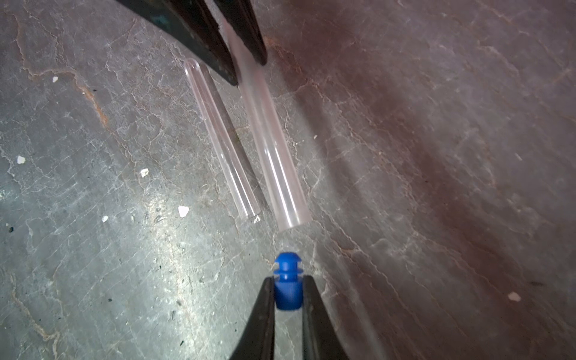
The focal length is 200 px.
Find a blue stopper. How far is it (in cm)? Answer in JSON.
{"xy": [289, 273], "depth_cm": 8.9}
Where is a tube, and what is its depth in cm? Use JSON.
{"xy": [244, 199], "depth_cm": 16.1}
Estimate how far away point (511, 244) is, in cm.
14.4
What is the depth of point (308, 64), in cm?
19.2
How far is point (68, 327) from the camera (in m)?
0.143
